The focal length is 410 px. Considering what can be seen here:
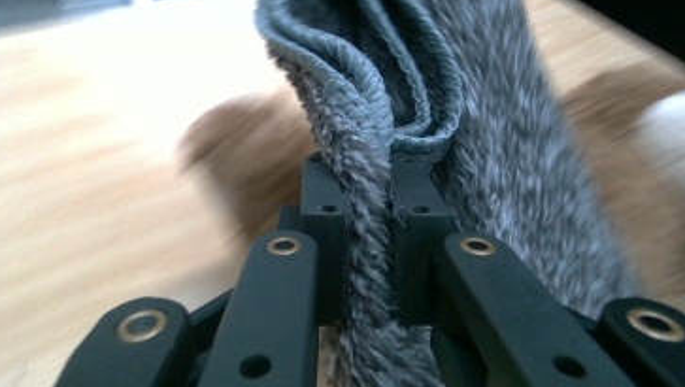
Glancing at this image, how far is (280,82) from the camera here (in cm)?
33.8

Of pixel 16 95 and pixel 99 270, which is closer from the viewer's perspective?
pixel 99 270

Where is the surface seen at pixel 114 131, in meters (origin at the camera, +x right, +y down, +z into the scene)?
(-0.160, -0.044, 0.282)

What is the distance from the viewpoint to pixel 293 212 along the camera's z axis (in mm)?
99

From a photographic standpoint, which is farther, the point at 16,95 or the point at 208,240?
the point at 16,95

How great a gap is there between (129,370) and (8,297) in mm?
214

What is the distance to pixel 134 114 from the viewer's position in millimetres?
295

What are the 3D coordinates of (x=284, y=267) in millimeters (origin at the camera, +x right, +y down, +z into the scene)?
(-10, 13, 72)

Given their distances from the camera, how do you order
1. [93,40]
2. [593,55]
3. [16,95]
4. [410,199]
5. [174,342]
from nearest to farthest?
[174,342]
[410,199]
[16,95]
[93,40]
[593,55]

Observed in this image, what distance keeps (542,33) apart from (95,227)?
46.7 cm

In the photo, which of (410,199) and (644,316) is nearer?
(644,316)

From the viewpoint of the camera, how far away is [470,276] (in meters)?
0.070

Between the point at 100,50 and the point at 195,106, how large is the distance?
0.107 meters

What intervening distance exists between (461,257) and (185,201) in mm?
217

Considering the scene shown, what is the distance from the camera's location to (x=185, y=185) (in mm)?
263

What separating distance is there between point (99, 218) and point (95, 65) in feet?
0.501

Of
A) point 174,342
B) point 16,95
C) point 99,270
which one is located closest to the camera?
point 174,342

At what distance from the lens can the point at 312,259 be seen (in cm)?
7.4

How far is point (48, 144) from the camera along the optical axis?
268mm

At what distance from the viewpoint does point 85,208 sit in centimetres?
24.3

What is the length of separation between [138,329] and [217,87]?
0.291m

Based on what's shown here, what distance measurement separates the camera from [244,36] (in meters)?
0.371

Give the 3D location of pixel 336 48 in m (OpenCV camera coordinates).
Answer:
(-0.002, -0.040, 0.112)
